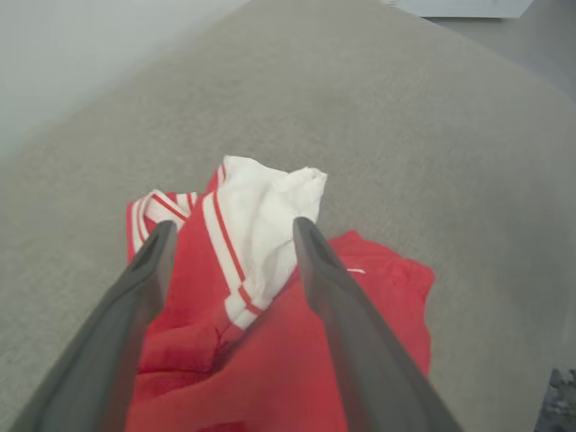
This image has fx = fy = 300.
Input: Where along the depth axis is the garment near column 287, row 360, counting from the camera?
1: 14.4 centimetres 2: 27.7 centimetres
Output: 1
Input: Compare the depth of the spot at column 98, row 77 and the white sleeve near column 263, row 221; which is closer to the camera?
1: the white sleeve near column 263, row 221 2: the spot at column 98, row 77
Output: 1
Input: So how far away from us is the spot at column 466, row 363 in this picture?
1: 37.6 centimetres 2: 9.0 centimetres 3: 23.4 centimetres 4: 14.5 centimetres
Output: 3
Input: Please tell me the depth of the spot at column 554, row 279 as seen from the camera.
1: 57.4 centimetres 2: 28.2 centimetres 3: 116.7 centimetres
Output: 2
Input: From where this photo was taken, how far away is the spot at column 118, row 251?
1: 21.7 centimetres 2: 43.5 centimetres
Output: 1
